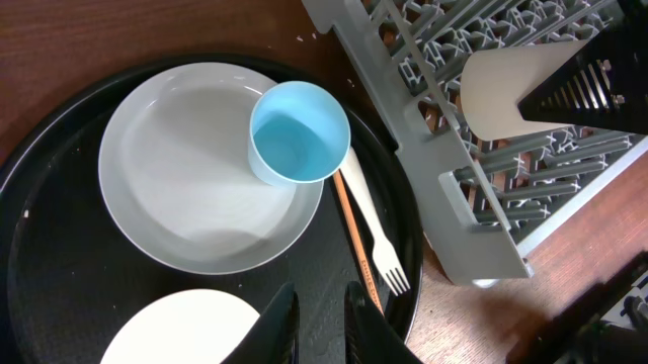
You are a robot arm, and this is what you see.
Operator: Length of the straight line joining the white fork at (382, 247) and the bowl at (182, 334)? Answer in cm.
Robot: 19.4
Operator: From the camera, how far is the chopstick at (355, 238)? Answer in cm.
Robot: 33.0
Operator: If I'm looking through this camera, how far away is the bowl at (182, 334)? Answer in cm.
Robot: 25.3
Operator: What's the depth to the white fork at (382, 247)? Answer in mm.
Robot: 334
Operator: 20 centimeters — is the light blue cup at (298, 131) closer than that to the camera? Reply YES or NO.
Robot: NO
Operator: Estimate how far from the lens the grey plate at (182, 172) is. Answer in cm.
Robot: 29.1
